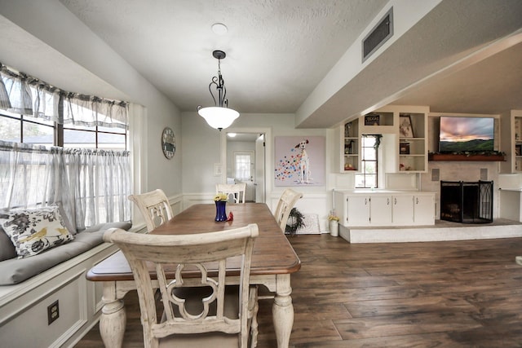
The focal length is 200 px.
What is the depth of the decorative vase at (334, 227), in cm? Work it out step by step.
Opposite edges: (334, 219), (334, 236)
Actual span ~ 31.7 cm
Apparent span = 236 - 219 = 17 px
Distance = focal length * actual span / apparent span = 200 * 31.7 / 17 = 372.9 cm
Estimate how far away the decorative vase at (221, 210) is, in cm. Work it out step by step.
Opposite edges: (220, 200), (220, 222)
Actual span ~ 19.3 cm
Apparent span = 222 - 200 = 22 px
Distance = focal length * actual span / apparent span = 200 * 19.3 / 22 = 175.5 cm
